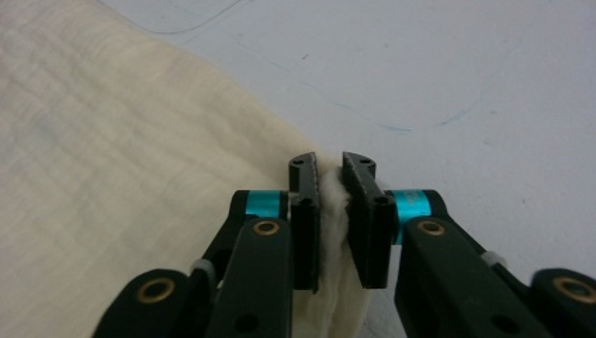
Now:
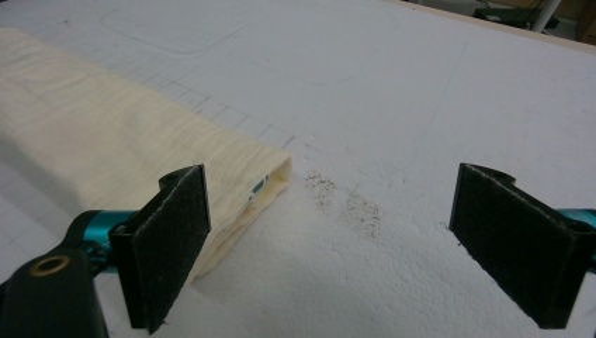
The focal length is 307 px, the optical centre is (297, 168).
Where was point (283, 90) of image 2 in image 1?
[321, 140]
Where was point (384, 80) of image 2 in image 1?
[535, 130]
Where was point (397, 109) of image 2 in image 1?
[563, 219]
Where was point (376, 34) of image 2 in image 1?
[520, 0]
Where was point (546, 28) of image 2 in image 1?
out of view
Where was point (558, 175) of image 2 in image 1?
out of view
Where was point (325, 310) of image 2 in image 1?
out of view
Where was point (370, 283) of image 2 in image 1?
out of view
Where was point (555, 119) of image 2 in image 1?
out of view
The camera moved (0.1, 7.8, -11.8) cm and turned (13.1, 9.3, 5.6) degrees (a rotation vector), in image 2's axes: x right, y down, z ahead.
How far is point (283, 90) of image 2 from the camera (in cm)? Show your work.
Same point in image 1: (321, 140)
Lens distortion: small
With the camera's turn undone = (321, 140) rotated by (-13.1, -9.3, -5.6) degrees = (272, 211)
Parallax in y = 211 - 90 = 121 px
Pixels from centre = 211 - 168 = 43 px
Depth = (focal length * move down - pixels from centre * move ahead) / parallax = (307 * 7.8 - 43 * (-11.8)) / 121 = (2394.6 - (-507.4)) / 121 = 2902 / 121 = 24.0 cm
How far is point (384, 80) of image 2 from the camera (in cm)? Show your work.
Same point in image 1: (535, 130)
Lens distortion: small
With the camera's turn undone = (535, 130) rotated by (-13.1, -9.3, -5.6) degrees = (461, 182)
Parallax in y = 182 - 80 = 102 px
Pixels from centre = 182 - 168 = 14 px
Depth = (focal length * move down - pixels from centre * move ahead) / parallax = (307 * 7.8 - 14 * (-11.8)) / 102 = (2394.6 - (-165.2)) / 102 = 2559.8 / 102 = 25.1 cm
